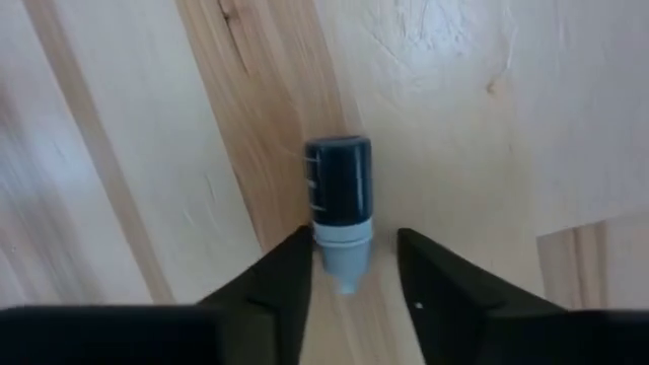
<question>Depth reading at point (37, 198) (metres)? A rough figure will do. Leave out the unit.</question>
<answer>0.11</answer>
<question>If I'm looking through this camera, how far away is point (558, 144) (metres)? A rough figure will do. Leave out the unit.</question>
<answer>0.10</answer>
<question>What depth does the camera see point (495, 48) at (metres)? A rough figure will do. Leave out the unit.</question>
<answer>0.10</answer>
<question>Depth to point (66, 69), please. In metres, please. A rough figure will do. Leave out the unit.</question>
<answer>0.10</answer>
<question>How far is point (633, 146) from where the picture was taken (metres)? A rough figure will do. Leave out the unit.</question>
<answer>0.10</answer>
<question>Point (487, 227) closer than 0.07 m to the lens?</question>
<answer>nope</answer>
